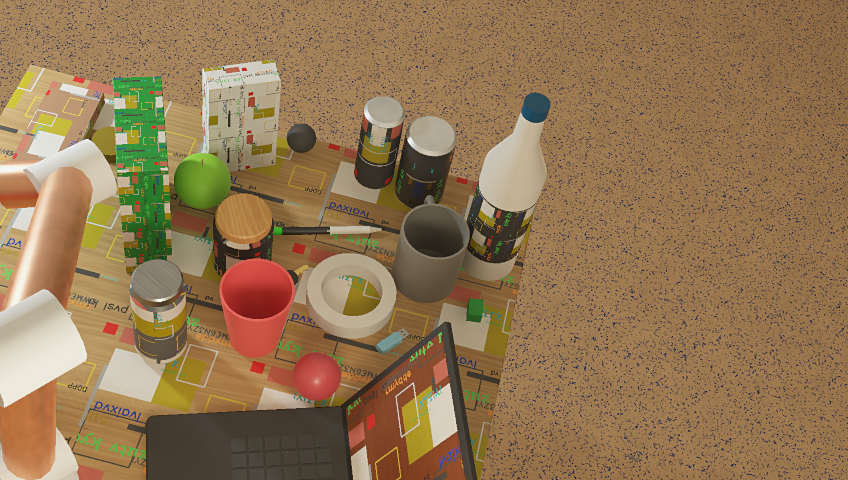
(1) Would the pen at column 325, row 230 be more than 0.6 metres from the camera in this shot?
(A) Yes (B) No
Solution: A
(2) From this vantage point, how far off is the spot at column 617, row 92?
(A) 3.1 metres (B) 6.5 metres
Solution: A
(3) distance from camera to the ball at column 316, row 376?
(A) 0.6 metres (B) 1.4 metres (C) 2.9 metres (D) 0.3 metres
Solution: B
